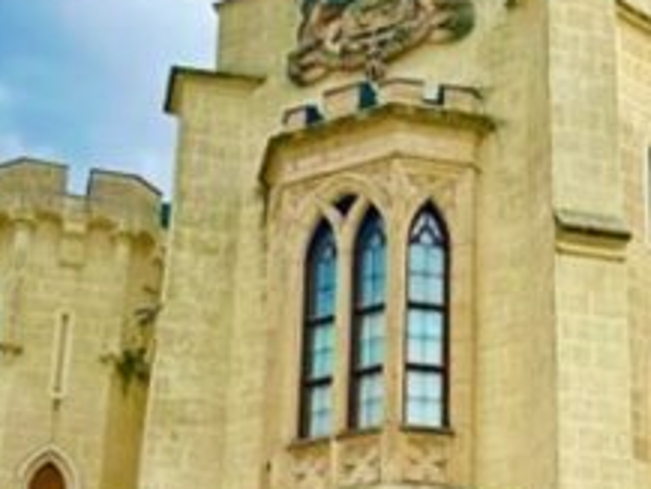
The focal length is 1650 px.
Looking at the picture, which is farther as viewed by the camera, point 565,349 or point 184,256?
point 184,256

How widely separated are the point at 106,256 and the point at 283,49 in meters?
5.31

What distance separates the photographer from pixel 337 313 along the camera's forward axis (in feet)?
64.5

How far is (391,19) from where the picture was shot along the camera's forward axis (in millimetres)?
21454

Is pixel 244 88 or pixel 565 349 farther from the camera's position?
pixel 244 88

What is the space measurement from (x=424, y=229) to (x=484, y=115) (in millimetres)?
1615

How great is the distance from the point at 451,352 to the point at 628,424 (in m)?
2.35

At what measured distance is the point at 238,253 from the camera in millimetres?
21416

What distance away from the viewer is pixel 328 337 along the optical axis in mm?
19848

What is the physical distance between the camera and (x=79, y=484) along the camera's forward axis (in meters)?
24.5

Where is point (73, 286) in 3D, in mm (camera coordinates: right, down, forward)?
(-3855, 655, 25684)

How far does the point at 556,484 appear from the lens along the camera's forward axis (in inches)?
684

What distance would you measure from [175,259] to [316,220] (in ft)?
6.92

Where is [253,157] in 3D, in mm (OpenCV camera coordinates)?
(-941, -1142, 21991)

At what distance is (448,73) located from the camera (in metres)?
20.9

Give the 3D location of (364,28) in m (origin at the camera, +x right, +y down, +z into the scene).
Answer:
(0.51, -2.79, 21.60)

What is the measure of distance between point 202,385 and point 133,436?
16.4ft

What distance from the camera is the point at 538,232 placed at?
19079 millimetres

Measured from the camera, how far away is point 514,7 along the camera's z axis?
2062 centimetres

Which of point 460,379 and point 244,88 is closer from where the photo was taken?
point 460,379

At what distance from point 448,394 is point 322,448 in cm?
157
